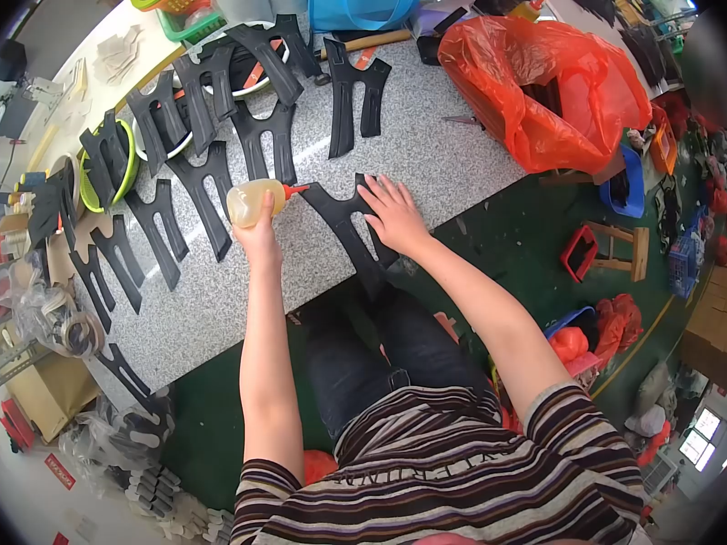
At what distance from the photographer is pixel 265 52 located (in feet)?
1.25

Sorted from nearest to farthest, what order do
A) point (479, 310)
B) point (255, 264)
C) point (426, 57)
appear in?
1. point (479, 310)
2. point (255, 264)
3. point (426, 57)

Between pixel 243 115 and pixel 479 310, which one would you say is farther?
pixel 243 115

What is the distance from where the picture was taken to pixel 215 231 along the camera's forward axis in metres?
0.51

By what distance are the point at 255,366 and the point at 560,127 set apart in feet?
2.09

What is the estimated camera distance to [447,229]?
1330 mm

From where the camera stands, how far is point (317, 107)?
1.597 ft

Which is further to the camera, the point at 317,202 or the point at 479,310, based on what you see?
the point at 317,202

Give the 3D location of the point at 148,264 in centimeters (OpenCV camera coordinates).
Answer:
(-50.7, -2.1, 51.2)

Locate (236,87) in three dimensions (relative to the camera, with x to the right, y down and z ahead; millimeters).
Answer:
(-261, -382, 435)

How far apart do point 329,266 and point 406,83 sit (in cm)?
42.8

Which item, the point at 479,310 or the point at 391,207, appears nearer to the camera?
the point at 479,310

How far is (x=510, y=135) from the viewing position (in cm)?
41.8

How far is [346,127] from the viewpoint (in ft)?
1.63

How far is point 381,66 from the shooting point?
0.47 meters

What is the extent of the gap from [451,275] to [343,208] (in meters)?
0.25

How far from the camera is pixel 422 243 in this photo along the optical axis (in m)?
0.47

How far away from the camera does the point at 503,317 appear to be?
0.34 m

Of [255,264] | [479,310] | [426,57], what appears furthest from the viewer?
[426,57]

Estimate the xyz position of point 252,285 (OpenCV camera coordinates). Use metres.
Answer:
(-0.171, 0.020, 0.407)

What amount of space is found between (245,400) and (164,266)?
1.266 feet

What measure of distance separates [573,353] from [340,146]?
1626 millimetres

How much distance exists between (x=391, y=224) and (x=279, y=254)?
0.20m
